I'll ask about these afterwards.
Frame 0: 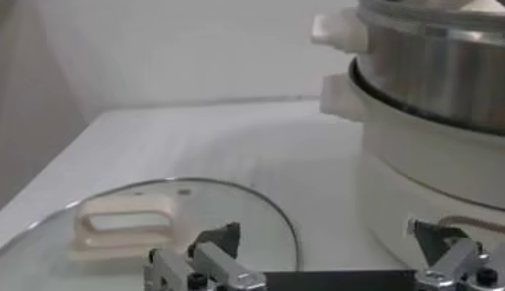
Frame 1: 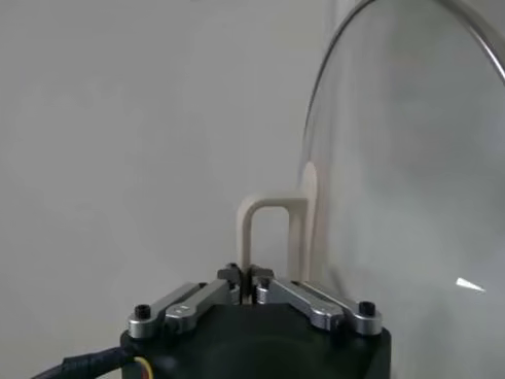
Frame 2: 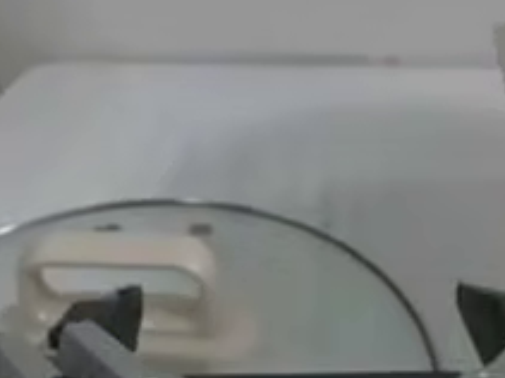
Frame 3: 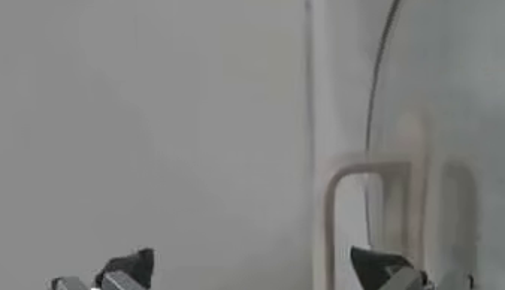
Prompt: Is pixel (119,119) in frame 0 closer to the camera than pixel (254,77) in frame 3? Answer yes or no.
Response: no

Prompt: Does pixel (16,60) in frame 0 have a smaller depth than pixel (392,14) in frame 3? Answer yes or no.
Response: no

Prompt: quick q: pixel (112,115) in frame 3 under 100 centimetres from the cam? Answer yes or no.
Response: yes

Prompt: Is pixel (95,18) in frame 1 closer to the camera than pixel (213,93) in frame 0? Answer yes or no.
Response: yes

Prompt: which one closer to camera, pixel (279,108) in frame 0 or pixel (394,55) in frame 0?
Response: pixel (394,55) in frame 0

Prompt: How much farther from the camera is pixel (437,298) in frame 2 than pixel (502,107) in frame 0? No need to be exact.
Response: 19 centimetres

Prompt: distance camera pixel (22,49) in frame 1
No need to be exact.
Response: 53 centimetres

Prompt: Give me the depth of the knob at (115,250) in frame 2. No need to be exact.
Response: 36 centimetres

